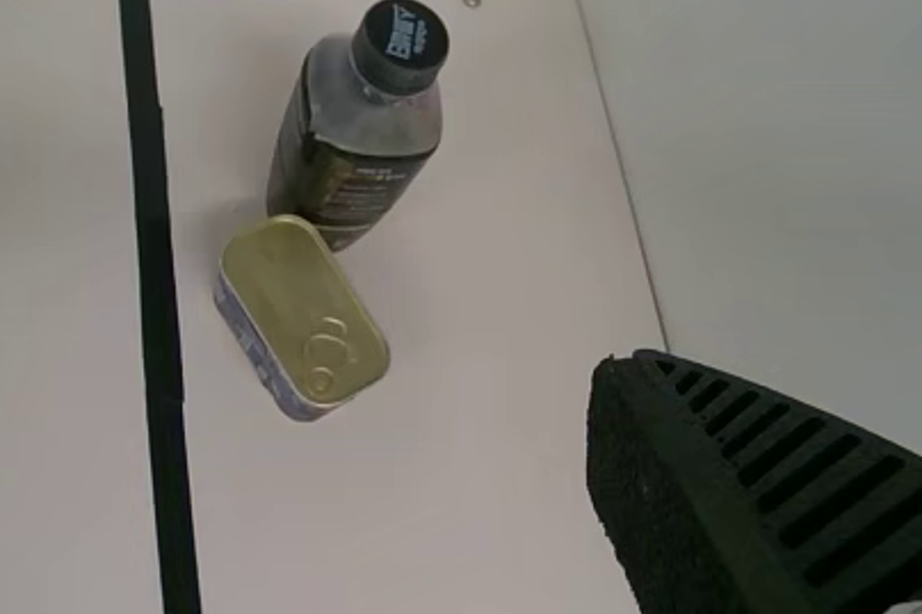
Of the two upright gridlines in a rule-of-thirds overlay, which one, right or left, is more distant from the small gold-lidded tin located at (x=297, y=320)?
Right.
If the frame stays fixed, which way must the picture move to put the small gold-lidded tin located at (x=297, y=320) in the centre, right or left?
Right.
